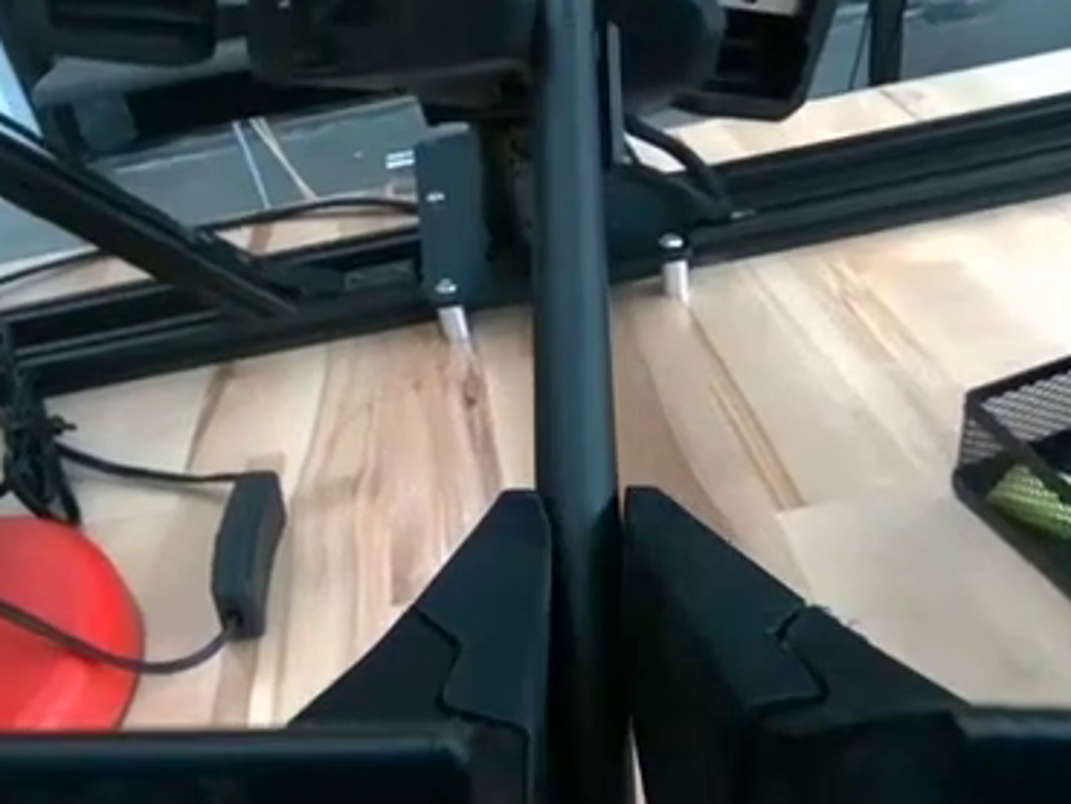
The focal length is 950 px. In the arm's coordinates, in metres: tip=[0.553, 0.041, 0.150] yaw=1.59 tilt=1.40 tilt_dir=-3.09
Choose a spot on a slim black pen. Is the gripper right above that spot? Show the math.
Slim black pen: at (567, 282)
Where the gripper would land: (585, 529)
Offset right in the picture ≈ 0.002 m
Offset up in the picture ≈ 0.017 m
Picture right, in the arm's axes = (cos(yaw), sin(yaw)) = (cos(1.59), sin(1.59)) = (-0.019, 1.000)
Picture up, in the arm's axes = (-sin(yaw), cos(yaw)) = (-1.000, -0.019)
Move = offset right × picture right + offset up × picture up = 0.002 × (-0.019, 1.000) + 0.017 × (-1.000, -0.019) = (-0.017, 0.002) m
Goal = tip + move = (0.553, 0.041) + (-0.017, 0.002) = (0.536, 0.043) m
Distance to move = √((-0.017)² + 0.002²) = 0.017 m
Lined up (within 0.02 m)? 0.017 < 0.02, so yes
